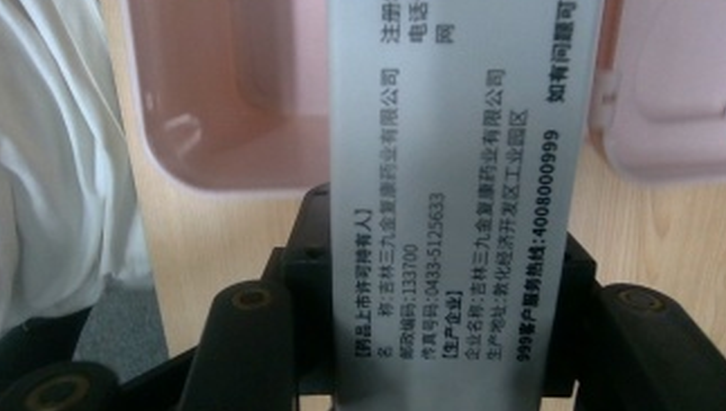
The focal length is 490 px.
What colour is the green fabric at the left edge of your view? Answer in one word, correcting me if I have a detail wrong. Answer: White
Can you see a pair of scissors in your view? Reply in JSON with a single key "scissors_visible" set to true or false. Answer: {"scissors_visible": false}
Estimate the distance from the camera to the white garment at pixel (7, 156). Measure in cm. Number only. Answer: 29.8
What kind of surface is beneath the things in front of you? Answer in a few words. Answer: A light wood-grain tabletop
